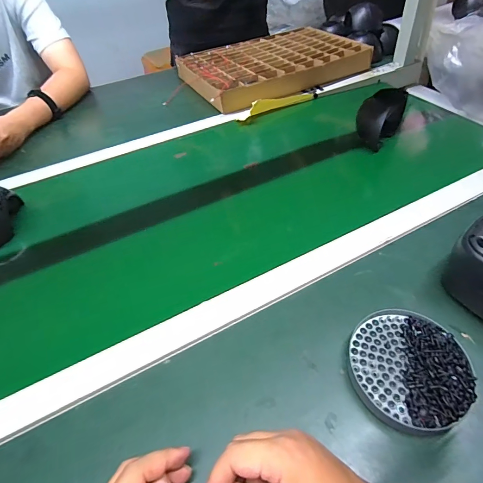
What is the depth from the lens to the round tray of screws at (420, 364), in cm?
34.3
